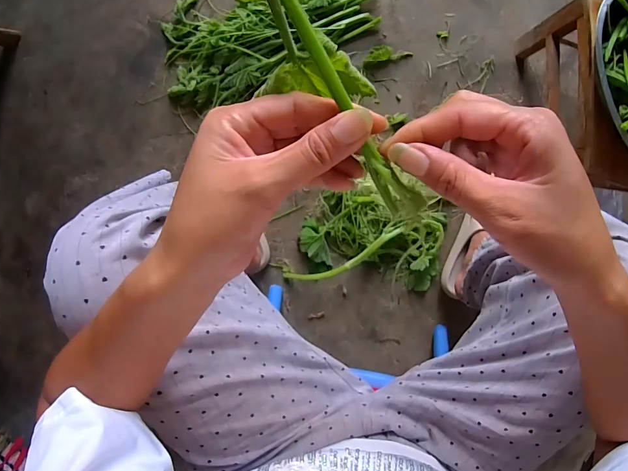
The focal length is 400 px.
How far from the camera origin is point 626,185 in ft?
1.400

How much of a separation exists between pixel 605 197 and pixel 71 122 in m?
1.134

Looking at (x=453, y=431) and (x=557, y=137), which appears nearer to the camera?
(x=557, y=137)

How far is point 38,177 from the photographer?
752mm

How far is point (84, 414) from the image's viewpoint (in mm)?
226

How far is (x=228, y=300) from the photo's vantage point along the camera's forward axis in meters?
0.421

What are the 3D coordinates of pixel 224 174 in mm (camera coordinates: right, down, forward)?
(-40, -28, 176)

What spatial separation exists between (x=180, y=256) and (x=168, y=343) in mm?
96

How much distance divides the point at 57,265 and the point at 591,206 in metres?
0.371

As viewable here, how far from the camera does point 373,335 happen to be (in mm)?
791

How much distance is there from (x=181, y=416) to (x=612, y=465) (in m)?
0.390

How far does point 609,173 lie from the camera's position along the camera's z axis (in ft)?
1.390

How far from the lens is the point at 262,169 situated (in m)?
0.174

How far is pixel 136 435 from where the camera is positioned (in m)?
0.253

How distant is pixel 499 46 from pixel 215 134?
0.719m

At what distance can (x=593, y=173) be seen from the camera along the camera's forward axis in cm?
42.9

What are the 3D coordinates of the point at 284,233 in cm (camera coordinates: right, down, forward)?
(-5.5, -0.4, 75.0)

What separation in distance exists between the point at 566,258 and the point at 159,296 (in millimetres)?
199

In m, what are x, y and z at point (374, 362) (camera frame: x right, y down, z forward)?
(0.128, 0.265, 0.801)
